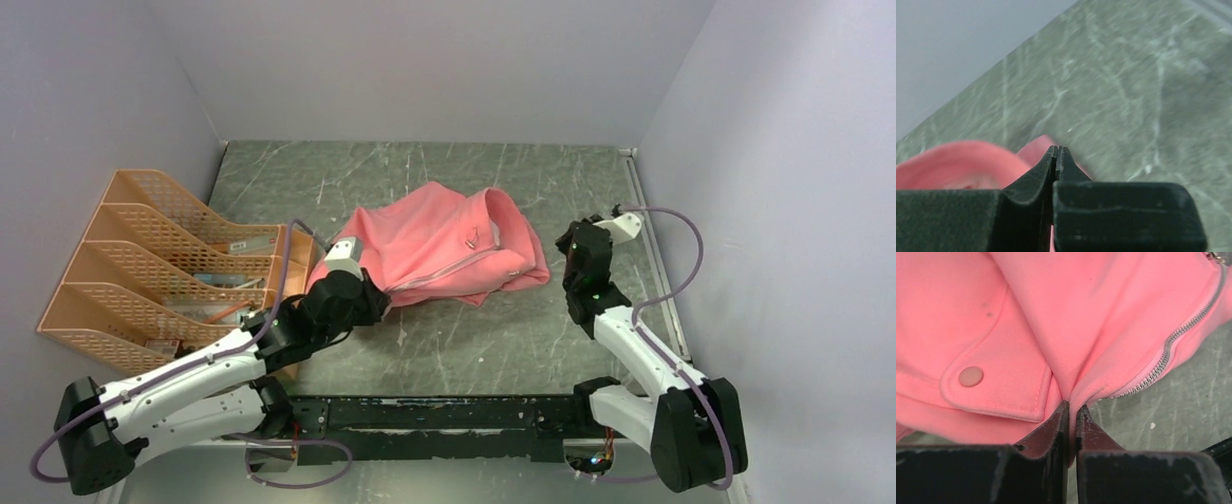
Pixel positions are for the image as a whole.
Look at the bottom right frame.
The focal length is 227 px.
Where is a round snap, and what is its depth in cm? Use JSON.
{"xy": [971, 376], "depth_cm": 18.8}
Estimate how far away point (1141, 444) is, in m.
0.349
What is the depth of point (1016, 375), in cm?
19.0
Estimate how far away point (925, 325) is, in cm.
20.1
